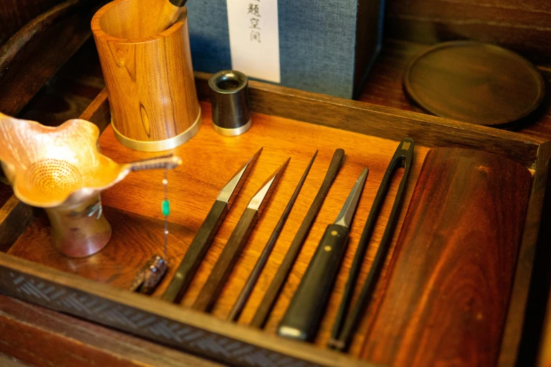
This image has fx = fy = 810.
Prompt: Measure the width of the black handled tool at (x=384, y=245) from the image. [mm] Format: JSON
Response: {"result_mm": 17}

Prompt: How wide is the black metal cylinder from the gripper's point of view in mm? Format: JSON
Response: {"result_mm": 28}

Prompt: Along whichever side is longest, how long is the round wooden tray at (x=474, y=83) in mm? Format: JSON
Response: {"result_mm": 116}

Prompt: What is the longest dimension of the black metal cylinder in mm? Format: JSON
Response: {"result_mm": 50}

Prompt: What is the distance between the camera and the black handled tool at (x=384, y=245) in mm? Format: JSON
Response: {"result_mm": 537}

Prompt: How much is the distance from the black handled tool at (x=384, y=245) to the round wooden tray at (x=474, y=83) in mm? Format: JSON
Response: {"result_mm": 210}

